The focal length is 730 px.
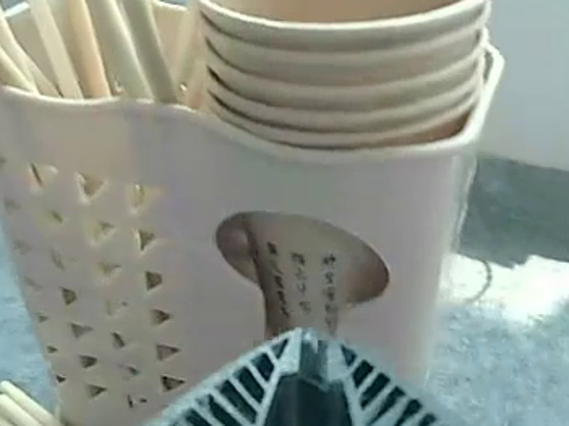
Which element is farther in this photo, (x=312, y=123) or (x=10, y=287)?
(x=10, y=287)

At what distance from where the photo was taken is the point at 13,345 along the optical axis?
13.29 inches

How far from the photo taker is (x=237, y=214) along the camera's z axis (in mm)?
198

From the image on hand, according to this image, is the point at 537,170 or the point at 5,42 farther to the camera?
the point at 537,170

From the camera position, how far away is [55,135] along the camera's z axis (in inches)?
7.89

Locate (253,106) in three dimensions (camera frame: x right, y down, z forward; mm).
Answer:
(-7, -25, 172)

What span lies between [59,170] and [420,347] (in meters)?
0.114

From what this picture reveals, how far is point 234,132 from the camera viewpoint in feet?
0.581

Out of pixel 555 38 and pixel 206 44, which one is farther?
pixel 555 38

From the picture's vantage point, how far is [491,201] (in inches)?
17.20

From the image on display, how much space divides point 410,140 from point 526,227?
0.872 ft

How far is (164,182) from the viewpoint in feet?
0.643

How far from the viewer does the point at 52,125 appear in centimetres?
19.9

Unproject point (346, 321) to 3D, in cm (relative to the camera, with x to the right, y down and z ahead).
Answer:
(1.7, 3.0, 20.4)

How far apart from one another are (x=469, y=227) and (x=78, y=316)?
0.794 feet

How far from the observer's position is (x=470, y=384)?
31.3 centimetres

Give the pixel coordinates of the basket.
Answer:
(93, 235)

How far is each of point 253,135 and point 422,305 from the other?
0.221ft
